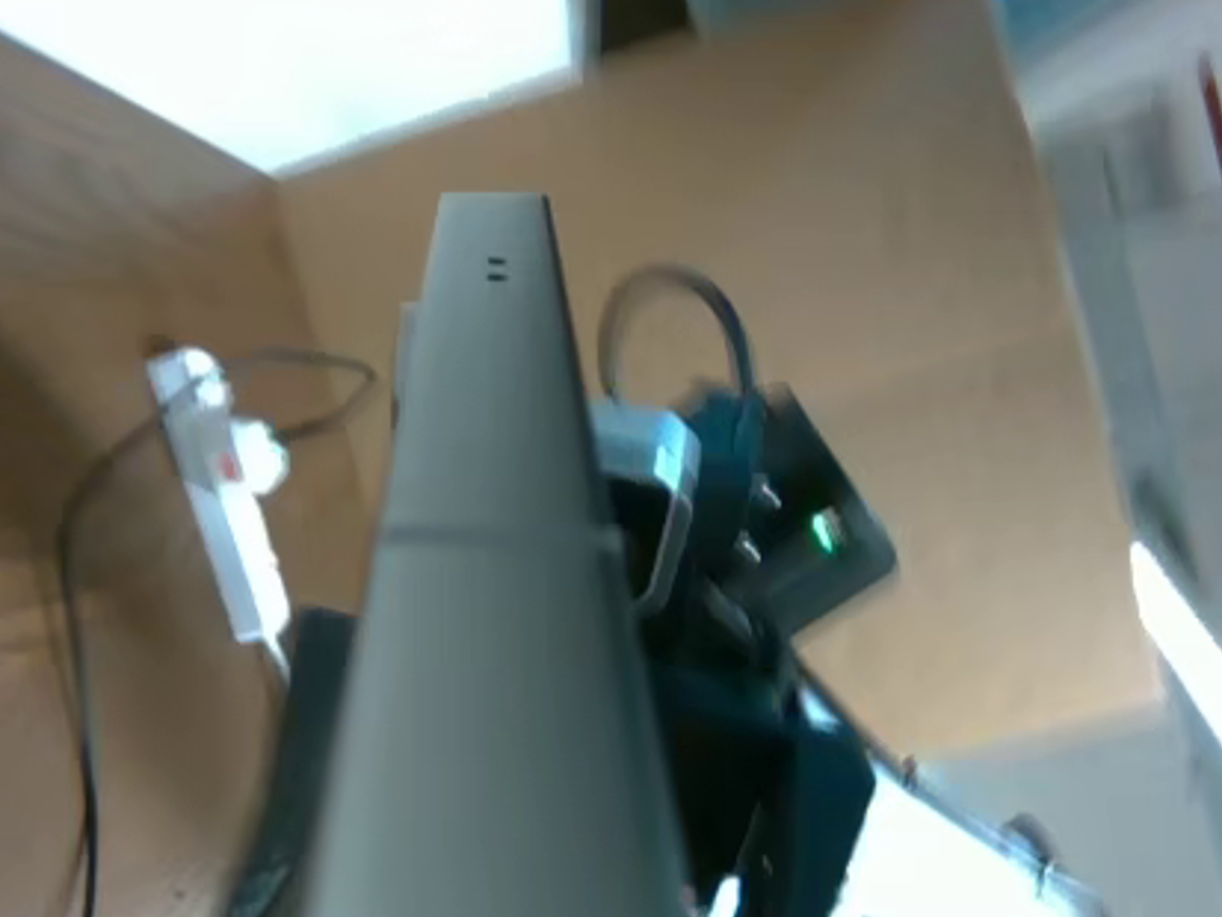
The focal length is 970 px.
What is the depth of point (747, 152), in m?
1.005
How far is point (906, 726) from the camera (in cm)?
105.8
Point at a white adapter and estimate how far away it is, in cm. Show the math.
Pixel: (229, 454)
Opposite edges: (194, 350), (286, 622)
Apparent span = sqrt((286 - 194)^2 + (622 - 350)^2) = 287 px
Actual span ≈ 20.6 cm
Depth = focal length * actual span / apparent span = 970 * 20.6 / 287 = 69.6 cm
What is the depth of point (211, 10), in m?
0.651
